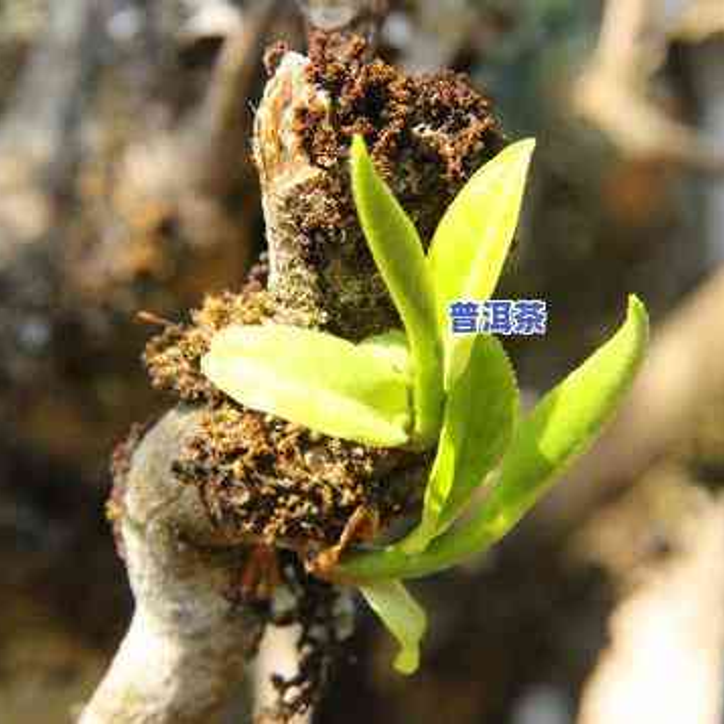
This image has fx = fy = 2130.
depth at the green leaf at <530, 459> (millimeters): 210
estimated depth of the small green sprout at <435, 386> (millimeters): 208
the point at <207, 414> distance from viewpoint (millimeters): 224
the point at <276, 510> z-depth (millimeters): 220
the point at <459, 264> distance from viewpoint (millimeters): 206
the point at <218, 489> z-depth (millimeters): 223
